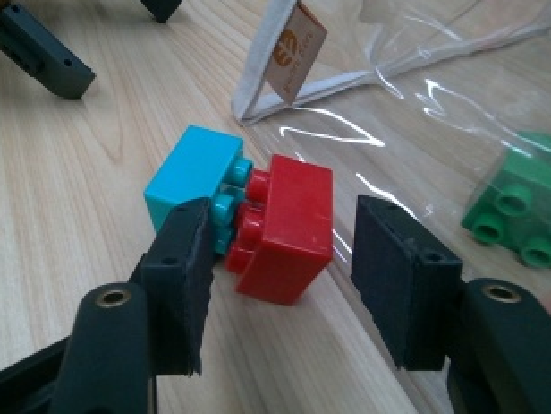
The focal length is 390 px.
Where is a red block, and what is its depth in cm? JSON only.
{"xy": [279, 251], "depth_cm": 9.8}
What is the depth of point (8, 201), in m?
0.147
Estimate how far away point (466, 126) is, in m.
0.175
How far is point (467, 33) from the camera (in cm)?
22.3
